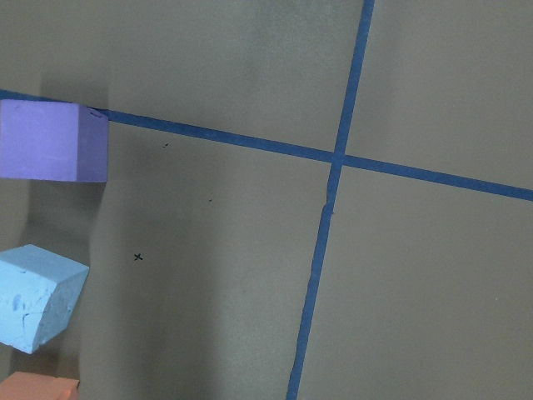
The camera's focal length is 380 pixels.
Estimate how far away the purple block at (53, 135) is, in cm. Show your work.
Real size ~ 5.9 cm
Endpoints: (51, 179), (55, 102)
Size in the image = sqrt((55 - 51)**2 + (179 - 102)**2) = 77 px
Distance = focal length * real size / size in the image = 380 * 5.9 / 77 = 29.1 cm
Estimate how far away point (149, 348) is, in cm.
36.7
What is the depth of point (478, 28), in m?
0.36
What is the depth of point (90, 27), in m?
0.35
